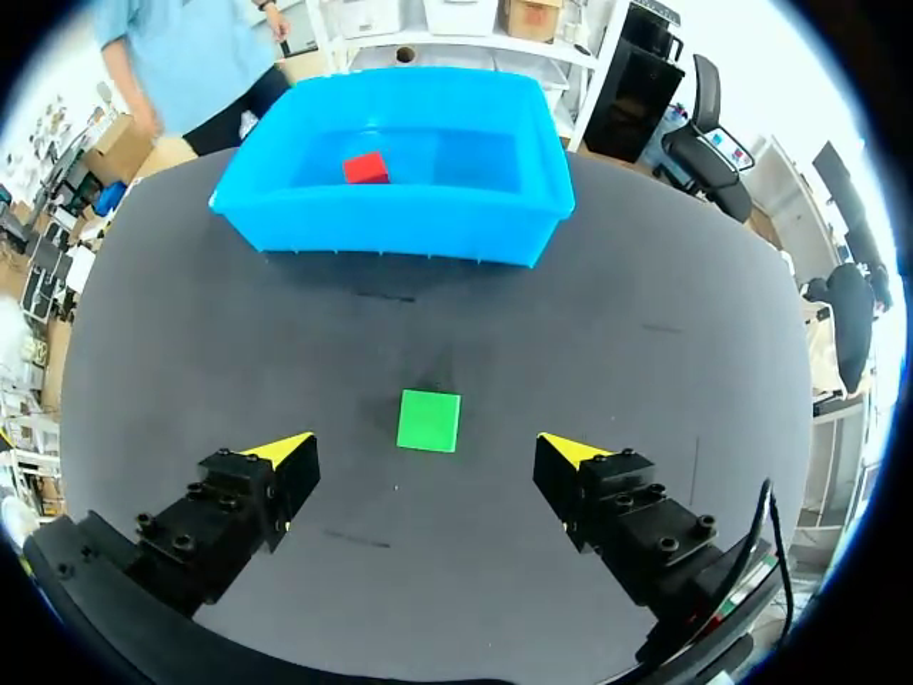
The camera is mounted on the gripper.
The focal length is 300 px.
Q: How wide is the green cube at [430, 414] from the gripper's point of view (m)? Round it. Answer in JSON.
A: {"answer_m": 0.03}
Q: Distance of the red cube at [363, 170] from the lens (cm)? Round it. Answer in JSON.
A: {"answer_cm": 19}
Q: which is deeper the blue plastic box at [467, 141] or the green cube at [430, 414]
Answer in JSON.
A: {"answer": "blue plastic box"}
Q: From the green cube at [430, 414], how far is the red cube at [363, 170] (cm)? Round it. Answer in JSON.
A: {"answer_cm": 17}
